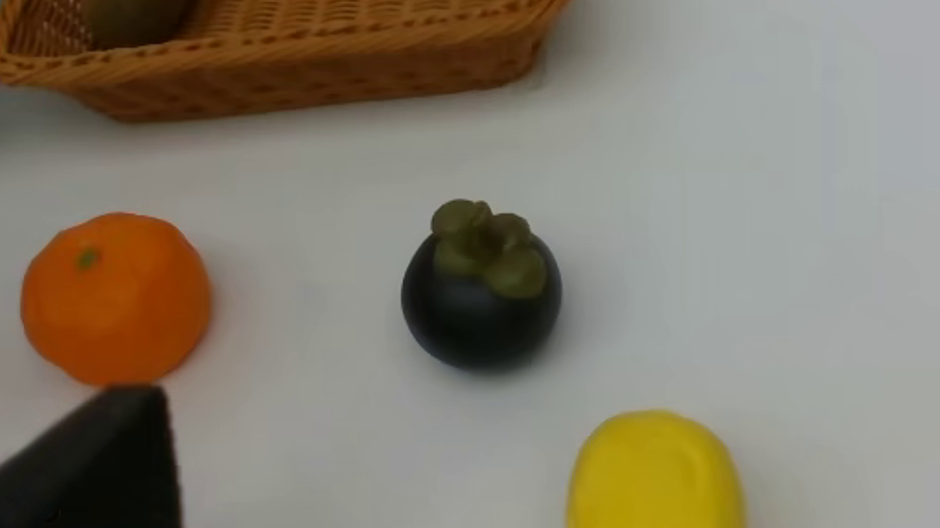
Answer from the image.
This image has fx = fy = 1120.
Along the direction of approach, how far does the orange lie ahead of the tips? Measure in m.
~0.290m

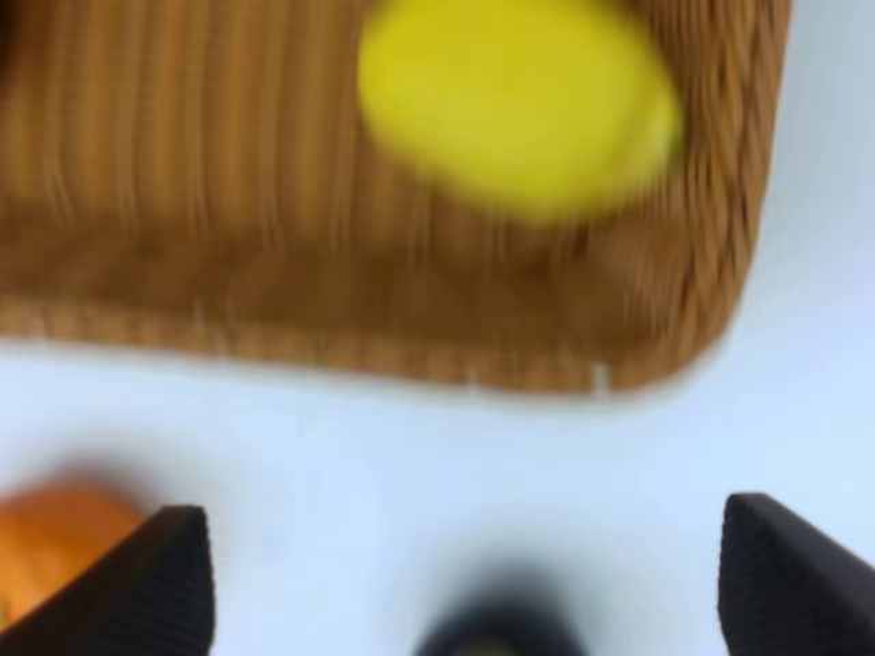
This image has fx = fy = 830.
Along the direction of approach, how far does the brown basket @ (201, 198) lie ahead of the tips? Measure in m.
~0.194m

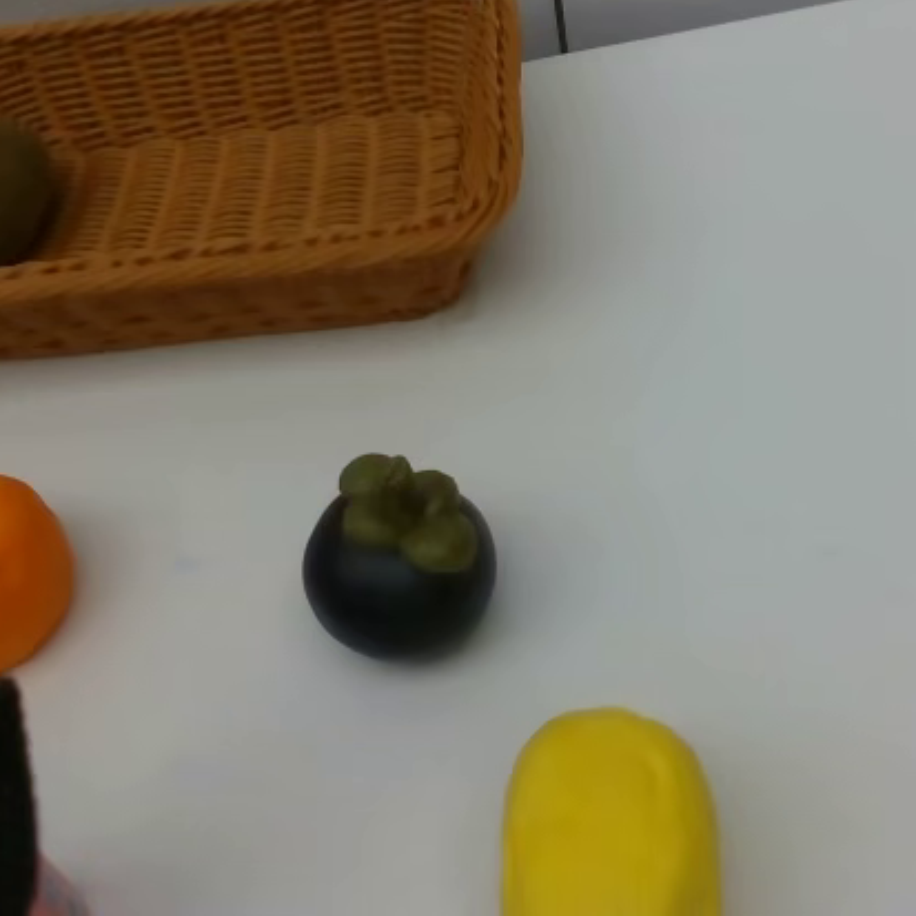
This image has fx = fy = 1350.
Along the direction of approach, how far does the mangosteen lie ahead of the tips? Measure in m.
~0.259m

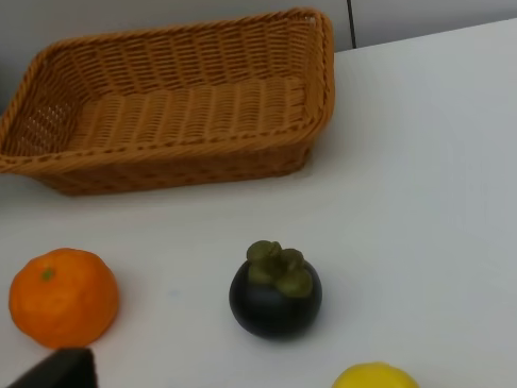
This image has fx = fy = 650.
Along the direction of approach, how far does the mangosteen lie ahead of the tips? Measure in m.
~0.258m

